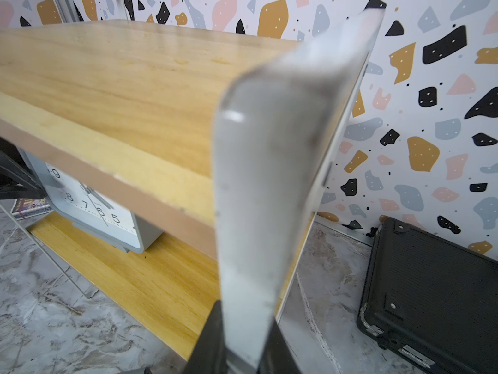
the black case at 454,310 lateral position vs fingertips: 30 cm right
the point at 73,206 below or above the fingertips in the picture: above
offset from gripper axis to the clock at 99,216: 15 cm left, then 4 cm down
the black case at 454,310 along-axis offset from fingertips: 13 cm
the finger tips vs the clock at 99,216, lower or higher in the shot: lower
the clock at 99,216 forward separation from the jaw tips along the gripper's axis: 13 cm
